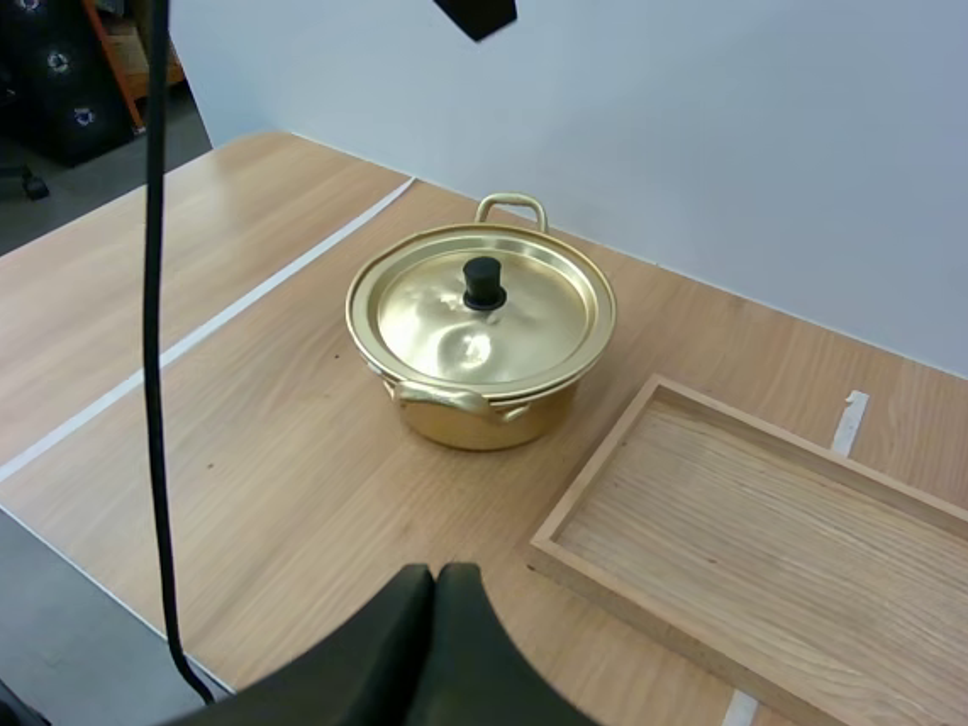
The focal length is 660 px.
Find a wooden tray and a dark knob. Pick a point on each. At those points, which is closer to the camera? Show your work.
Wooden tray: at (875, 611), depth ≈ 35.3 cm
Dark knob: at (484, 295), depth ≈ 40.4 cm
Compare the depths: 35.3 < 40.4
Answer: wooden tray
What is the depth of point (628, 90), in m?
0.484
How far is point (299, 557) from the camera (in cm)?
37.8
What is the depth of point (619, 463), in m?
0.417
